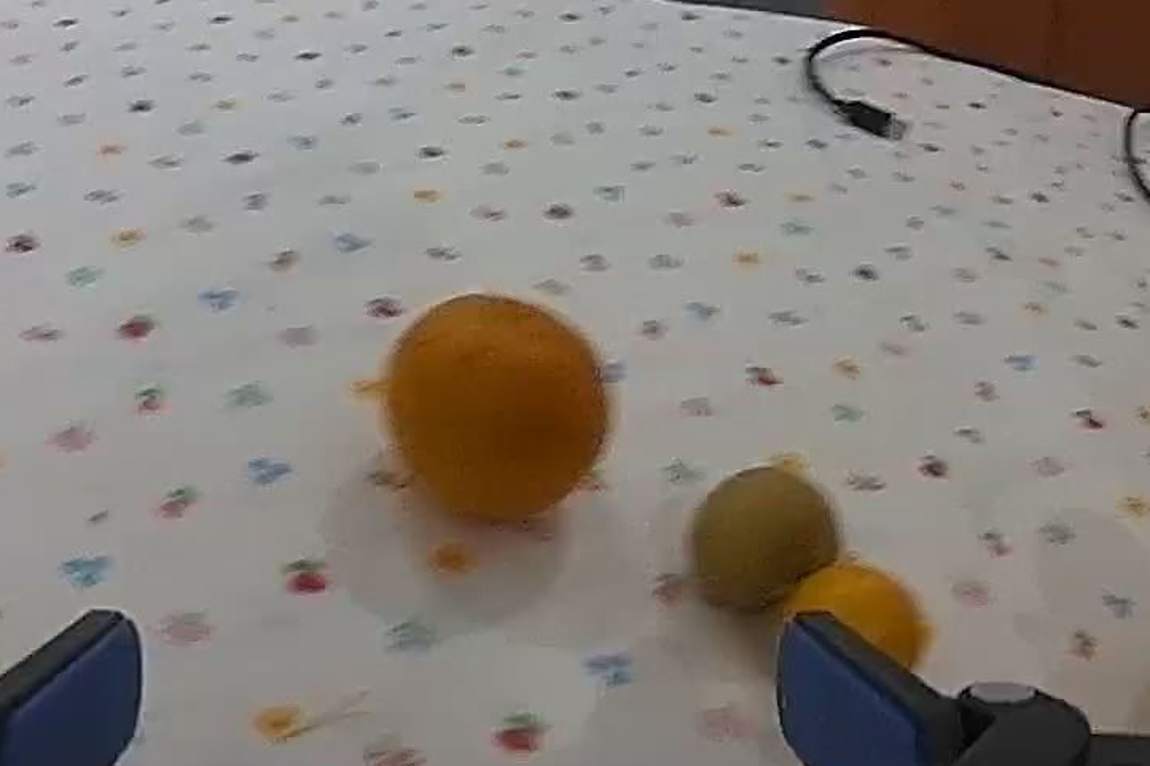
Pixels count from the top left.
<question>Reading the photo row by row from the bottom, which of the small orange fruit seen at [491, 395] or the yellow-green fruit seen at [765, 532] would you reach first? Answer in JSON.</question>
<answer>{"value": "the yellow-green fruit"}</answer>
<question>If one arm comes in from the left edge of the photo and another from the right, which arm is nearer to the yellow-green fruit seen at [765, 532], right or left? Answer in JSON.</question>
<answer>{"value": "right"}</answer>
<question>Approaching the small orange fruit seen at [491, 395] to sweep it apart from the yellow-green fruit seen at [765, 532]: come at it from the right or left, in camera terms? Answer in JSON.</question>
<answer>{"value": "right"}</answer>
